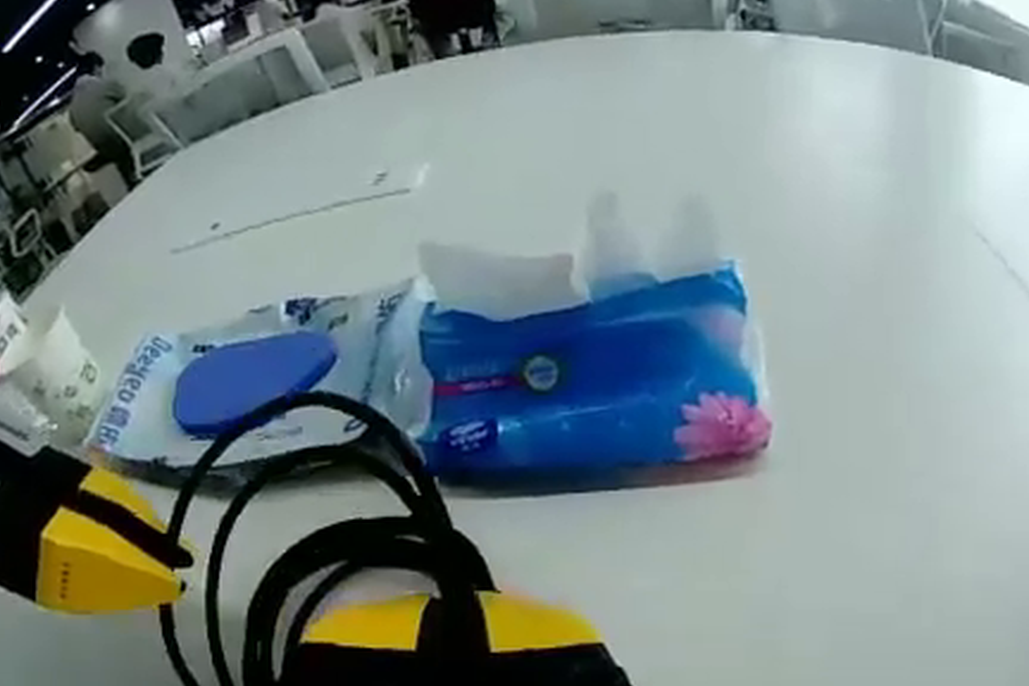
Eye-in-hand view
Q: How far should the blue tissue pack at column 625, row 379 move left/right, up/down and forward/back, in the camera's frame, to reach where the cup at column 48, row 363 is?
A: Left: 33.1 centimetres, up: 0.9 centimetres and forward: 7.7 centimetres.
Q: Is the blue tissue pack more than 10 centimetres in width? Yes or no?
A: No.
